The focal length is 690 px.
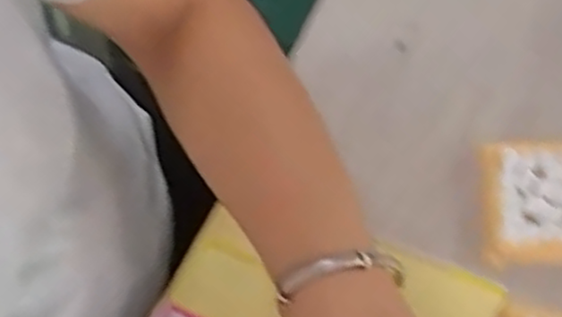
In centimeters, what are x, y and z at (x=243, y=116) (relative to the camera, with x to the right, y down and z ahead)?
(-1.5, -1.9, 34.6)

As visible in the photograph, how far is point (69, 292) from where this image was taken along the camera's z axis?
1.231ft

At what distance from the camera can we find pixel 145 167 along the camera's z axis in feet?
1.493

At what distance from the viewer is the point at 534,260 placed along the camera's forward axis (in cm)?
37.1

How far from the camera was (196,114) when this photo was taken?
358 millimetres

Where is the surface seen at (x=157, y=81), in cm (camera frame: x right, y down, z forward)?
(-5.7, -3.7, 37.0)

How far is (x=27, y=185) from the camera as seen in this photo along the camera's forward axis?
0.322 metres

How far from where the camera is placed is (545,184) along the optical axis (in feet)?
1.266

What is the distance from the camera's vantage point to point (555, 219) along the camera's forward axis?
376mm

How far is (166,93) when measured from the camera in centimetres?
36.9

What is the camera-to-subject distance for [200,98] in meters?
0.354
